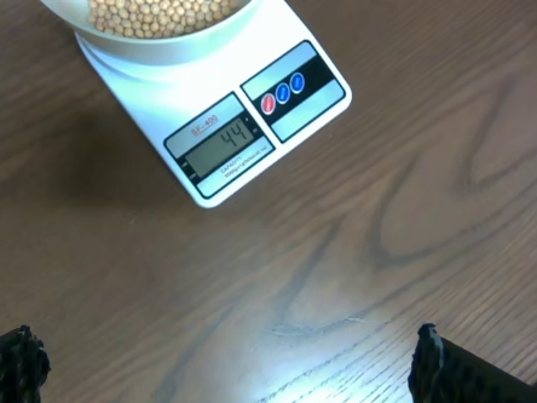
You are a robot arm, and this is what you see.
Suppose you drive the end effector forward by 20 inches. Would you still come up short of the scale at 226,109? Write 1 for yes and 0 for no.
0
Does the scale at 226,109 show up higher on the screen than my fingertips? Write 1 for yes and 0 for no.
1
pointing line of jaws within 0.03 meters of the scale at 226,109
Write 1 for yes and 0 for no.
1
